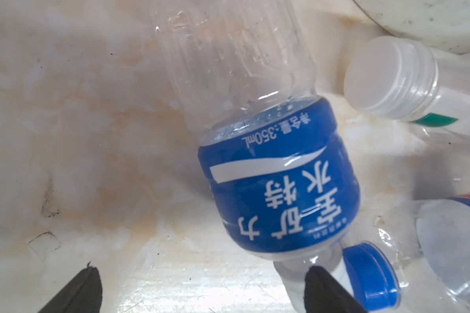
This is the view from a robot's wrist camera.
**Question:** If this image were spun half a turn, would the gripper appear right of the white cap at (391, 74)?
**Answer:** yes

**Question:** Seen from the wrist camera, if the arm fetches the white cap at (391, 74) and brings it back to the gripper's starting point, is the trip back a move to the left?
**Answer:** yes

